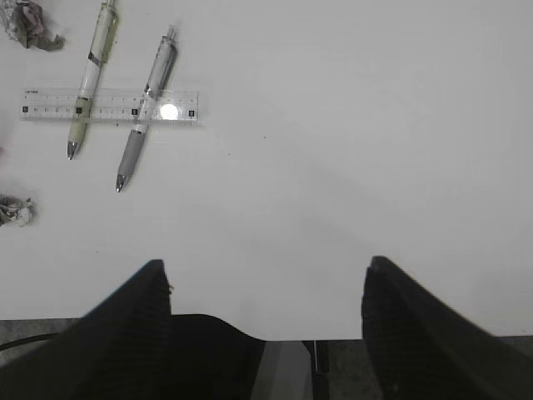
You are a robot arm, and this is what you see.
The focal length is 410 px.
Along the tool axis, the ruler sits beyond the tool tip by twenty-six centimetres.
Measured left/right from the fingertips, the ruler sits nineteen centimetres left.
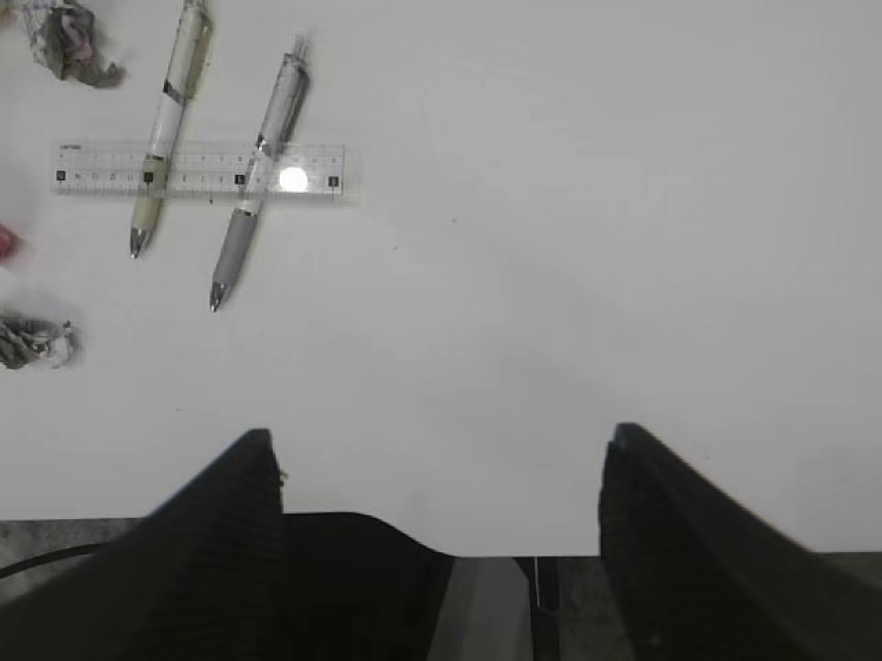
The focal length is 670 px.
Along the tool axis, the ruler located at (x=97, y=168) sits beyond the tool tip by twenty-seven centimetres.
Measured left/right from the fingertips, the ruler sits eighteen centimetres left.
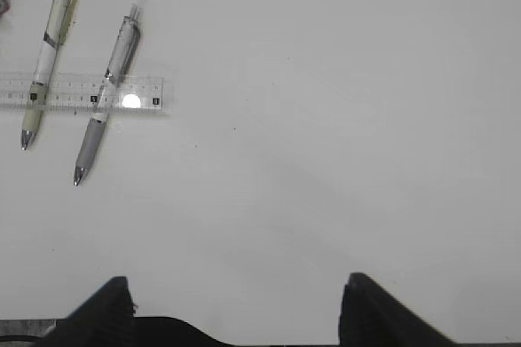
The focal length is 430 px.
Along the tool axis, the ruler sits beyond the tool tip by twenty-five centimetres.
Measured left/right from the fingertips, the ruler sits twelve centimetres left.
